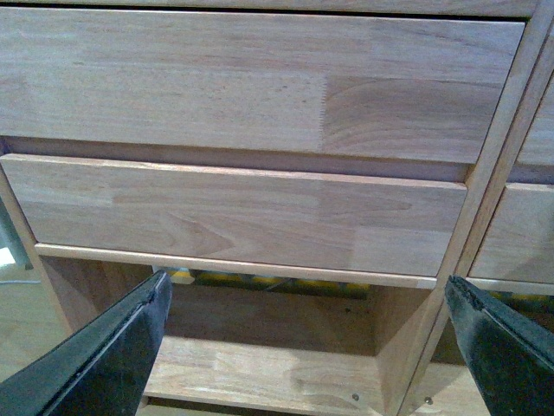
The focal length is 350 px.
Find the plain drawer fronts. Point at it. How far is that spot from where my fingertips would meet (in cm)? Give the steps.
Where the fingertips would meet: at (307, 285), depth ~ 10.2 cm
Plain drawer fronts: at (234, 209), depth ~ 42.0 cm
Forward = object depth - fingertip depth = 42.0 - 10.2 = 31.8 cm
Right of the fingertips ~ -6.0 cm
Down from the fingertips ~ -2.6 cm
Distance = sqrt(forward**2 + right**2 + down**2) = sqrt(31.8**2 + (-6.0)**2 + (-2.6)**2) = 32.5 cm
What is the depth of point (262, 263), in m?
0.464
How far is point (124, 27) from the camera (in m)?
0.321
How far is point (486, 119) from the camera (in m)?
0.334
